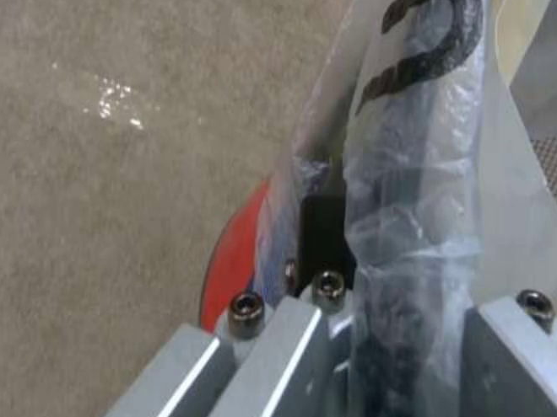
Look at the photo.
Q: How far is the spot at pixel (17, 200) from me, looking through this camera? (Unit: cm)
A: 45.0 centimeters
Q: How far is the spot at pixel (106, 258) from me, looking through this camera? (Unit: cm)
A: 45.2 centimeters
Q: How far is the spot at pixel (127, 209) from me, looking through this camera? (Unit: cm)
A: 47.4 centimeters
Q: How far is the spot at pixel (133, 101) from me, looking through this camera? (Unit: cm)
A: 52.0 centimeters
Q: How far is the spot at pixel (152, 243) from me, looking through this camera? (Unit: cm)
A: 46.8 centimeters
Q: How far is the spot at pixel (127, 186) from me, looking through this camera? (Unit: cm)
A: 48.2 centimeters
